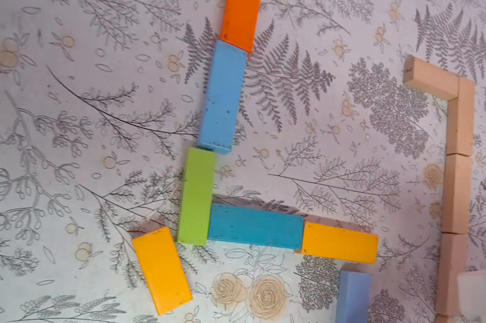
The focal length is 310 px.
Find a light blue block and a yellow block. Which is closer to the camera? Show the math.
Light blue block: pixel (355, 282), depth ≈ 31.0 cm
Yellow block: pixel (156, 248), depth ≈ 23.8 cm
Compare the depths: 23.8 < 31.0
Closer: yellow block
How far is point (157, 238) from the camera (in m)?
0.24
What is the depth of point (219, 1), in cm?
27.7
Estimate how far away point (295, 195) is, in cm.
30.2
